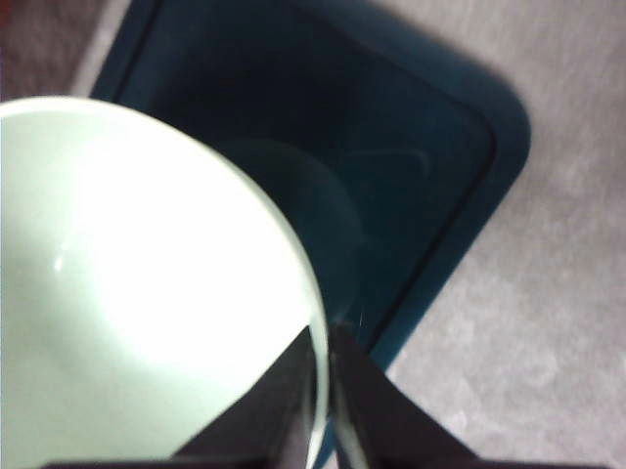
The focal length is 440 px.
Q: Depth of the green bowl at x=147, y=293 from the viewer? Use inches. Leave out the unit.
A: 6.3
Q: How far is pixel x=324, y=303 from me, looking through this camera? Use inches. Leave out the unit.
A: 7.1
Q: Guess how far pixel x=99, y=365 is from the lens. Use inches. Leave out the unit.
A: 6.3
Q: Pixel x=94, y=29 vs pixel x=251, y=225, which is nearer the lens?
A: pixel x=251, y=225
